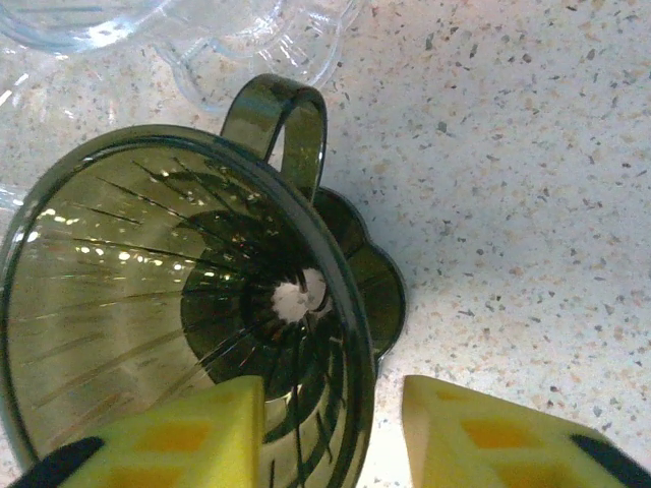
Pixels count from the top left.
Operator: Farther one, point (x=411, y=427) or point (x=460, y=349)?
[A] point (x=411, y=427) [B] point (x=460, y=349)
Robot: B
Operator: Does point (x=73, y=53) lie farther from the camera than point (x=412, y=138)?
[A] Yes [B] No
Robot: A
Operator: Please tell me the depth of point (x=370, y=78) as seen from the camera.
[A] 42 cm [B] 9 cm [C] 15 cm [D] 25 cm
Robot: C
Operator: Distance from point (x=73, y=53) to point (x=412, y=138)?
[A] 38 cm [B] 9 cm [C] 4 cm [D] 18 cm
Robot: D
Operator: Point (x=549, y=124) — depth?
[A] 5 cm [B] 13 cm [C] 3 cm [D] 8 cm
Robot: B
